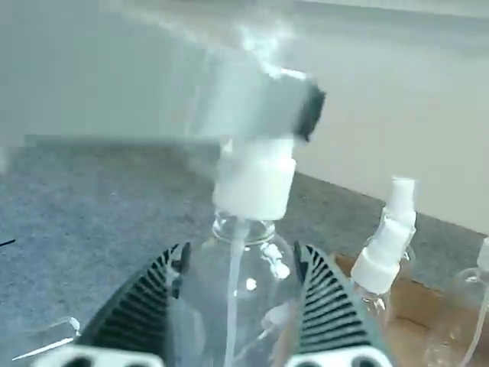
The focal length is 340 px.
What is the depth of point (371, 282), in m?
0.192
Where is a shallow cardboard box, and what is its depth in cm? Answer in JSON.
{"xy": [416, 303], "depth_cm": 29.8}
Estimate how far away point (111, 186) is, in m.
0.475
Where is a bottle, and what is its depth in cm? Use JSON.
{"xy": [376, 267], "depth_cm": 18.9}
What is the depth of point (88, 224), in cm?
40.2
